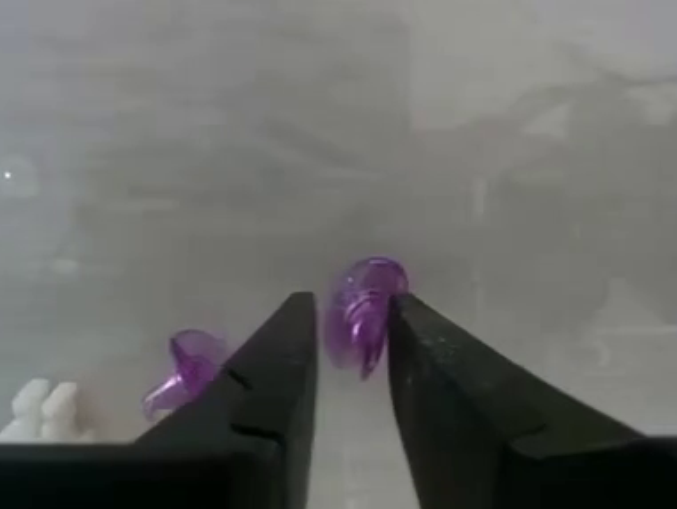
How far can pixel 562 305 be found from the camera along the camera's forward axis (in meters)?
0.117

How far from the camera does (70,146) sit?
106 mm

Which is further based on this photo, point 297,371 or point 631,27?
point 631,27

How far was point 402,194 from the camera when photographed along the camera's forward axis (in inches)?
4.35

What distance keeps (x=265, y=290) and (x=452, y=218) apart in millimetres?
39

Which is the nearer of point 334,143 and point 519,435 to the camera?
point 519,435

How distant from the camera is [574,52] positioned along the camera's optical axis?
104 mm

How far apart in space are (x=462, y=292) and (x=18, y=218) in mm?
89

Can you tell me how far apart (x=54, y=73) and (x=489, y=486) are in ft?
0.322

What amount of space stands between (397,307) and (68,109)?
71mm

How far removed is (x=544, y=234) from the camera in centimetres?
11.3

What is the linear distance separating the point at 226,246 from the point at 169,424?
5.4 centimetres

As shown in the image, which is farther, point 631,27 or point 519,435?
point 631,27

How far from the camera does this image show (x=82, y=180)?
10.8 cm

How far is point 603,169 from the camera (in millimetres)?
110

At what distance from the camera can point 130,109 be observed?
0.105 m

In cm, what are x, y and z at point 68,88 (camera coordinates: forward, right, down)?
(10.3, -5.0, -3.1)

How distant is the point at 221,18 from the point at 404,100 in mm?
36

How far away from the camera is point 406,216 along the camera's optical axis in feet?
0.366

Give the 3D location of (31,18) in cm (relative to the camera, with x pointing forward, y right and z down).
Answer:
(10.0, -5.6, -4.3)

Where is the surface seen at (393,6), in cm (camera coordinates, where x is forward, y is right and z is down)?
(10.1, 1.0, -4.4)
